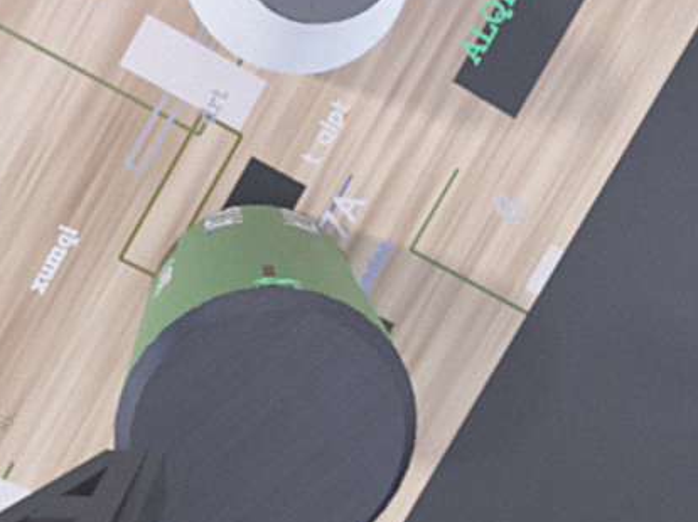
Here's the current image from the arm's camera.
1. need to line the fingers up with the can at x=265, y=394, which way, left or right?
left
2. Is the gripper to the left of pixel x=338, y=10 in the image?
no
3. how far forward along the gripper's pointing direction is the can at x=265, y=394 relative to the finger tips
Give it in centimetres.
10.3 cm
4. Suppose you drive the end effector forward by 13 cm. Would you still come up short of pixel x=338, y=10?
no
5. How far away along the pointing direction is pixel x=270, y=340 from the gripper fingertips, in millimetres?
105 mm
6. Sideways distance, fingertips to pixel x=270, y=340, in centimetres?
left by 3.7 cm
